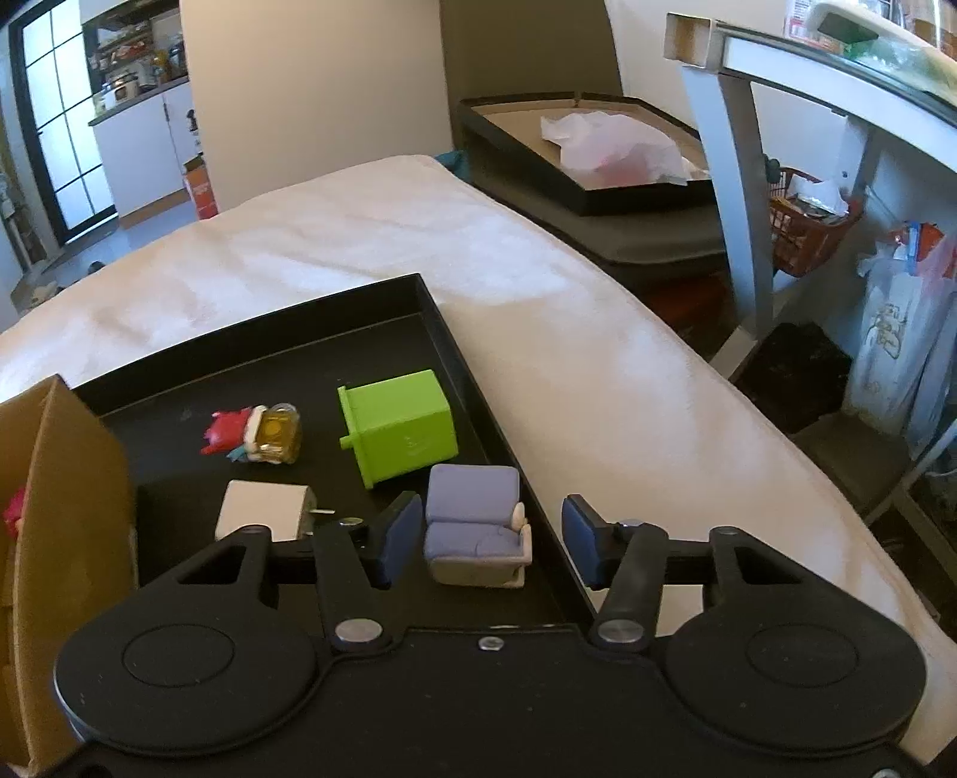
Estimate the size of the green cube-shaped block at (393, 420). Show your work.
True size: about 4.4 cm
Endpoints: (385, 380), (405, 474)
Apparent size = sqrt((405 - 385)^2 + (474 - 380)^2) = 96 px
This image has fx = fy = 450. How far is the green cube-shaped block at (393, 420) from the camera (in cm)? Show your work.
Depth = focal length * true size / apparent size = 450 * 4.4 / 96 = 20.6 cm
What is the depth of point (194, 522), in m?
0.192
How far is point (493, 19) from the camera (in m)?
0.552
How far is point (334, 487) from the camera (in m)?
0.211
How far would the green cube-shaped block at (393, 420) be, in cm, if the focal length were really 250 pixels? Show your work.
Depth = focal length * true size / apparent size = 250 * 4.4 / 96 = 11.5 cm
